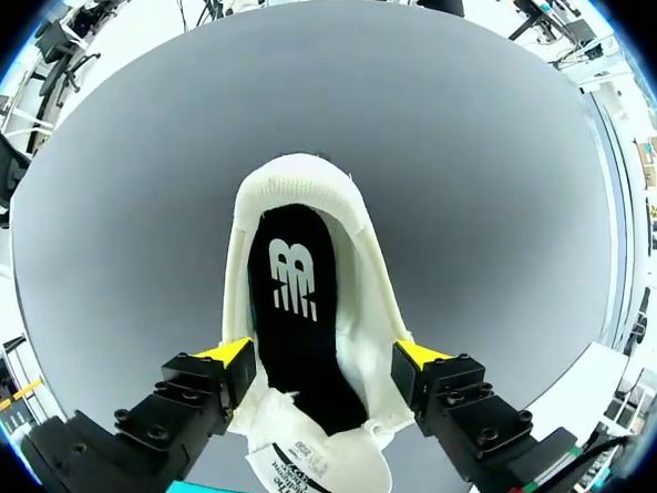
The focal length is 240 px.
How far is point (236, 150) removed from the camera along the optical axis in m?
0.184

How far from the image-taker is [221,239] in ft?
0.609

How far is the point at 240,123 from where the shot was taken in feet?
0.603

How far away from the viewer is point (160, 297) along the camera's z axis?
0.182 metres

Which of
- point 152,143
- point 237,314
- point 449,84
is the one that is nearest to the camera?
point 237,314

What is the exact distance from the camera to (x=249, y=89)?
0.183m

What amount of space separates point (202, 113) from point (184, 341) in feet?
0.744

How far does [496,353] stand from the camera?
0.209 metres

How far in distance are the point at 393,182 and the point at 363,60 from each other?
144 millimetres

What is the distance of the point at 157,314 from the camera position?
18.2cm

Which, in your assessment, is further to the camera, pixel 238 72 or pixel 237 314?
pixel 238 72

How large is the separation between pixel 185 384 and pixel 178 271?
15.5 cm

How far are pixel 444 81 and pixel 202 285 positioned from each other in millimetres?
336

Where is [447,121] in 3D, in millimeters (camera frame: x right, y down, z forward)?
(124, -132, 197)

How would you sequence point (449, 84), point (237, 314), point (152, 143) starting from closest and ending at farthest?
point (237, 314) → point (152, 143) → point (449, 84)

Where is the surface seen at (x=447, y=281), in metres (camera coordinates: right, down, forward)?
(0.112, 0.033, 0.200)

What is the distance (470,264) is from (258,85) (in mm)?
273

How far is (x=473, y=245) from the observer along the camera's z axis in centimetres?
20.2

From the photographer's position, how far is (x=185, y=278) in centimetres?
18.4

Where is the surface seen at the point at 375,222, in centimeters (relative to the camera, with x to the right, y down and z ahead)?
(3.9, -2.1, 19.4)

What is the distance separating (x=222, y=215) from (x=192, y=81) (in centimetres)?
16.8

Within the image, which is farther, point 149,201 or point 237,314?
point 149,201
